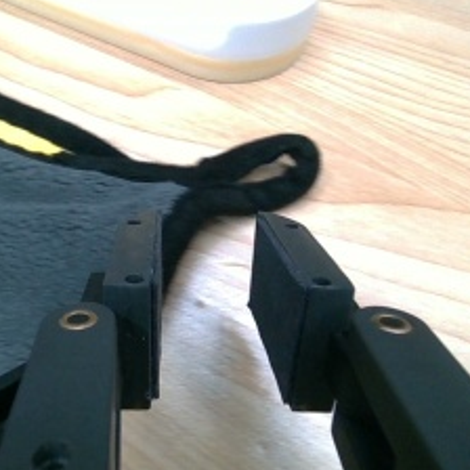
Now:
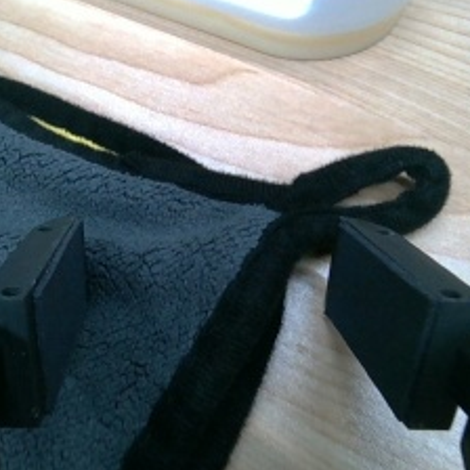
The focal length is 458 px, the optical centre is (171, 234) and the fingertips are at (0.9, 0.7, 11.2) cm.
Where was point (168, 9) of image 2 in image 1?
[109, 35]
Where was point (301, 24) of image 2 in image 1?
[217, 51]
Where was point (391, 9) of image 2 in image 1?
[291, 44]
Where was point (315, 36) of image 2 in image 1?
[229, 62]
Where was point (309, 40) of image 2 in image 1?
[224, 65]
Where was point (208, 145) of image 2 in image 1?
[138, 144]
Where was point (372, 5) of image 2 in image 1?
[274, 40]
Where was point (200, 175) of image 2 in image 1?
[122, 163]
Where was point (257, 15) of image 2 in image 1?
[182, 44]
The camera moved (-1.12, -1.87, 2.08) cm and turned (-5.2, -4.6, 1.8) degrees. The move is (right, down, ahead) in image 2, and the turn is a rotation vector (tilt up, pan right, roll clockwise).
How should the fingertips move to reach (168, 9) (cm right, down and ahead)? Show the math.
Same point in image 1: (109, 35)
Lens distortion: small
With the camera's turn undone = (109, 35) rotated by (5.2, 4.6, -1.8) degrees = (137, -13)
Shift in x = 137 − 168 = -31 px
Pixels from centre = 137 − 171 = -34 px
Depth = (focal length × move right − pixels from centre × move ahead) / shift = (458 × (-1.12) − (-34) × 2.08) / (-31) = (-512.96 − (-70.72)) / (-31) = -442.24 / (-31) = 14.3 cm
Right of the camera = (x − centre x) × depth / focal length = (168 − 171) × 14.3 / 458 = -0.1 cm
Down from the camera = (y − centre y) × depth / focal length = (9 − 234) × 14.3 / 458 = -7.0 cm
Offset = (right, down, depth) − fingertips = (-0.1, -7.0, 14.3) − (0.9, 0.7, 11.2) = (-1.0, -7.7, 3.1) cm
Would closing now pinch that exact spot? no
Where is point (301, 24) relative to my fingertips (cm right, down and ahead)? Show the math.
Same point in image 1: (217, 51)
Lens distortion: small
With the camera's turn undone = (217, 51) rotated by (5.2, 4.6, -1.8) degrees = (251, -4)
Shift in x = 251 − 301 = -50 px
Pixels from centre = 251 − 171 = 80 px
Depth = (focal length × move right − pixels from centre × move ahead) / shift = (458 × (-1.12) − 80 × 2.08) / (-50) = (-512.96 − 166.4) / (-50) = -679.36 / (-50) = 13.6 cm
Right of the camera = (x − centre x) × depth / focal length = (301 − 171) × 13.6 / 458 = 3.9 cm
Down from the camera = (y − centre y) × depth / focal length = (24 − 234) × 13.6 / 458 = -6.2 cm
Offset = (right, down, depth) − fingertips = (3.9, -6.2, 13.6) − (0.9, 0.7, 11.2) = (3.0, -6.9, 2.4) cm
Would closing now pinch that exact spot? no
